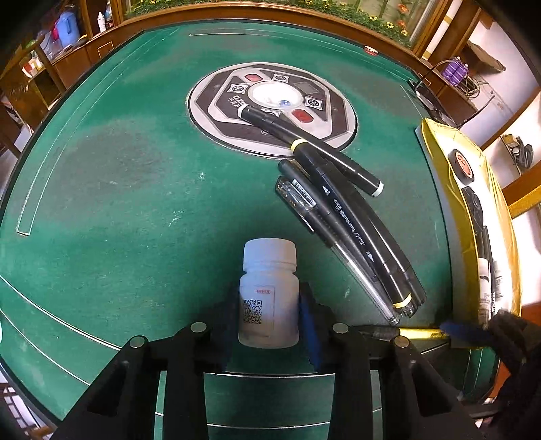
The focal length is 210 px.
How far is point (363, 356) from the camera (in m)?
0.059
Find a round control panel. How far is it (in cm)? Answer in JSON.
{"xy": [270, 108], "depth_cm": 18.7}
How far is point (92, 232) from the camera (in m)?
0.125
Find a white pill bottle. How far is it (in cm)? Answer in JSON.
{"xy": [268, 294], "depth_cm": 9.7}
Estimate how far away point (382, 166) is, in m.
0.184
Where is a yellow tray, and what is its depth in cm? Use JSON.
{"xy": [436, 152], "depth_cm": 17.9}
